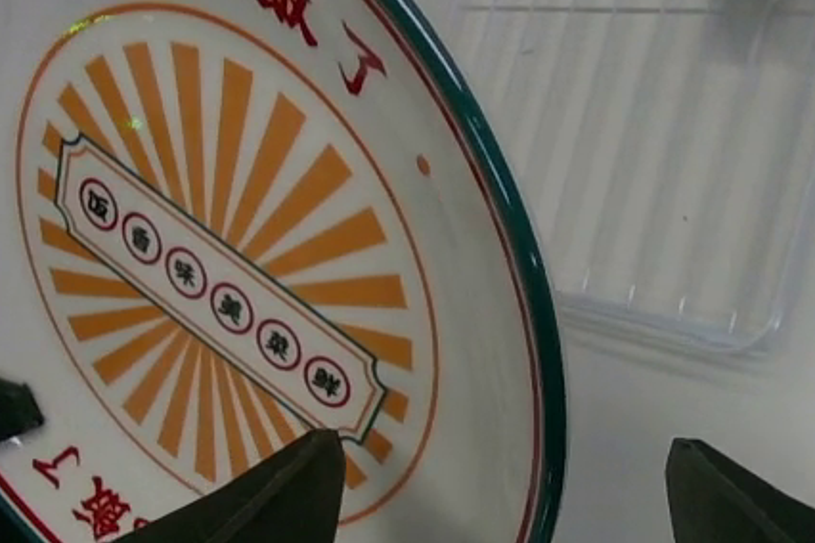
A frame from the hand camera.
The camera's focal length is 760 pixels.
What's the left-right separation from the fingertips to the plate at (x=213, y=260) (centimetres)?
My estimate is 6.4cm to the left.
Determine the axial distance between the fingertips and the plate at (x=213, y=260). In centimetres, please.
4.4cm along the approach axis.
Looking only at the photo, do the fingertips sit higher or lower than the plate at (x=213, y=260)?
The fingertips are lower in the photo.
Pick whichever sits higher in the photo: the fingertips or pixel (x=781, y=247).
In the photo, pixel (x=781, y=247) appears higher than the fingertips.
